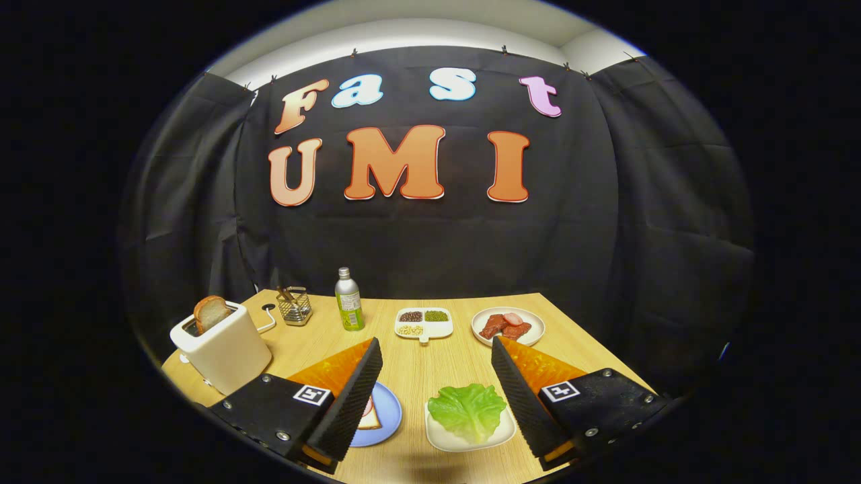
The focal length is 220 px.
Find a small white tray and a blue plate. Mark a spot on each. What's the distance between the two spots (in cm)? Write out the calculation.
Small white tray: at (438, 328), depth ~ 54.4 cm
Blue plate: at (390, 404), depth ~ 27.4 cm
Gap in the image plane ~ 10.2 cm
Depth gap = 54.4 - 27.4 = 27.0 cm
Total distance = sqrt(gap in the image plane**2 + depth gap**2) = sqrt(10.2**2 + 27.0**2) = 28.9 cm
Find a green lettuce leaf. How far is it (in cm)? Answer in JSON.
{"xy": [467, 407], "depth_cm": 27.8}
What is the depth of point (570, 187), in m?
0.714
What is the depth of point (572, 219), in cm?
74.5
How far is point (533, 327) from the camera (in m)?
0.537
